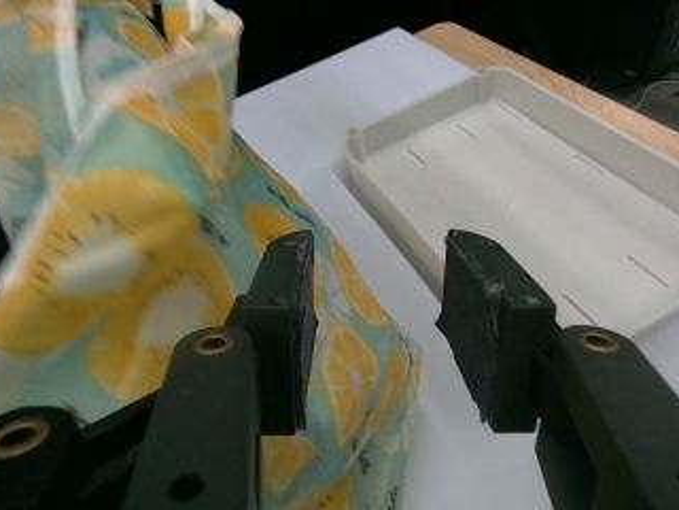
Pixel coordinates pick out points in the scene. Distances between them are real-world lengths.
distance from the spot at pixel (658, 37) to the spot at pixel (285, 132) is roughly 143 centimetres
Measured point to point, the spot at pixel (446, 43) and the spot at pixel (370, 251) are 41 centimetres apart.
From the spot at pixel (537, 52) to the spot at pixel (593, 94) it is 125 centimetres.
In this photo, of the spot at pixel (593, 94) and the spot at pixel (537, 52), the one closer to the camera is the spot at pixel (593, 94).
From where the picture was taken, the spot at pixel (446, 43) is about 66 centimetres away.
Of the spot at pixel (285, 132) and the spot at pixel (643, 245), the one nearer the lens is the spot at pixel (643, 245).
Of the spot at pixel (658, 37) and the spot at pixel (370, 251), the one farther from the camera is the spot at pixel (658, 37).
